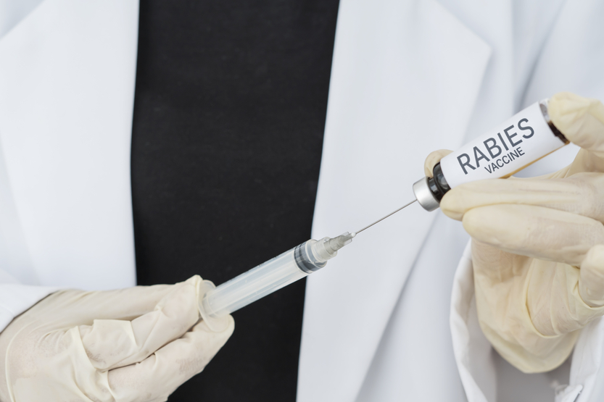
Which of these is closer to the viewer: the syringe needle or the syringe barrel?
syringe needle
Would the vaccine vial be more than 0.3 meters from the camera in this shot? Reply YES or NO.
NO
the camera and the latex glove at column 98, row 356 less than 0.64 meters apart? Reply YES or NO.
YES
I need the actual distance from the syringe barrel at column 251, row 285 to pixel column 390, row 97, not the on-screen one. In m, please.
0.152
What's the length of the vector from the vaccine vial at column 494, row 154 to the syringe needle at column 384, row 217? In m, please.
0.056
